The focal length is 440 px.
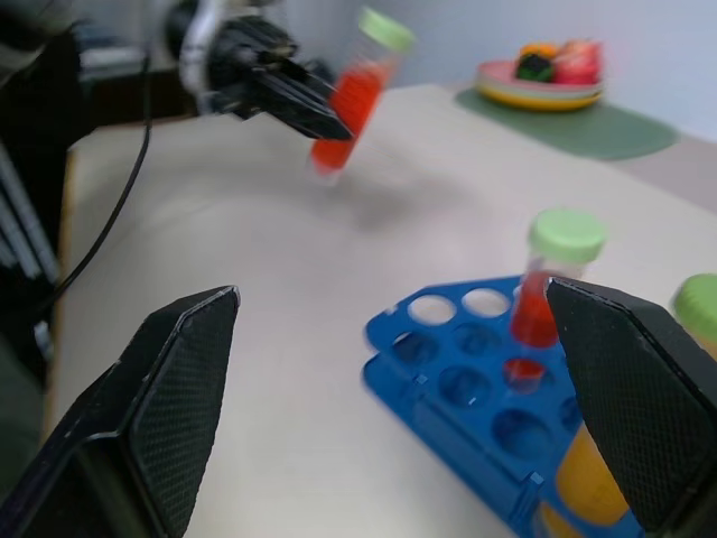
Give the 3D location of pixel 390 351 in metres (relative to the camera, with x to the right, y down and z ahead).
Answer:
(0.021, 0.046, 0.247)

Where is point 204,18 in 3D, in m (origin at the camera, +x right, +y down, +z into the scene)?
(-0.101, -0.171, 0.298)

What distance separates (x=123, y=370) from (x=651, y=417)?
3.13 inches

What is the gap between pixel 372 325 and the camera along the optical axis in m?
0.264

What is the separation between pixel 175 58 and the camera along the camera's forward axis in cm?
31.7

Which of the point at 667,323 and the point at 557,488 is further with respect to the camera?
the point at 557,488

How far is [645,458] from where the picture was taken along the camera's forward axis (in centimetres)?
6.9

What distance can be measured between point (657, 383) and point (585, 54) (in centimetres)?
76.5

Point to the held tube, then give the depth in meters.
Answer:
(347,96), 0.283 meters

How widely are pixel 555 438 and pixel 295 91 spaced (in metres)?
0.254

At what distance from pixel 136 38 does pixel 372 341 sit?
0.909 ft

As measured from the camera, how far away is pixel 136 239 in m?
0.394

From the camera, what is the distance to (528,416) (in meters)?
0.213

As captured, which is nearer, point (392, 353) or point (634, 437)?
point (634, 437)

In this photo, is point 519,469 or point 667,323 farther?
point 519,469

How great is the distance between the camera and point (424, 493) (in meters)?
0.223

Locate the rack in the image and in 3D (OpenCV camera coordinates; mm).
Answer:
(448, 376), at (51, 57, 236)

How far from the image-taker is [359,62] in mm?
280

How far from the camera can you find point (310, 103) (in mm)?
290
